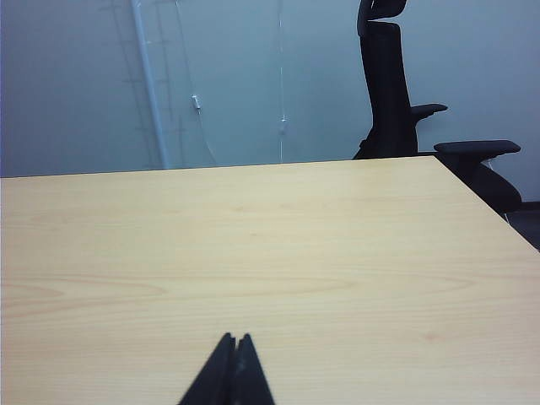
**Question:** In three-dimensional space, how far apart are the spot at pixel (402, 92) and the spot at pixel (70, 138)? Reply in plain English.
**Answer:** 5.4 feet or so.

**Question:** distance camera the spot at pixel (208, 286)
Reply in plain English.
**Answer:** Maybe 1.3 feet.

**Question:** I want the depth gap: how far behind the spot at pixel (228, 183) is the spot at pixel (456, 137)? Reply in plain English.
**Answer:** The gap is 4.3 feet.

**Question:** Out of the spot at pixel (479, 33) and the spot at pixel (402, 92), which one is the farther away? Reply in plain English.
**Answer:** The spot at pixel (479, 33) is the more distant one.

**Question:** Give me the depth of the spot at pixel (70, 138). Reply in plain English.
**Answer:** Looks like 6.6 feet.

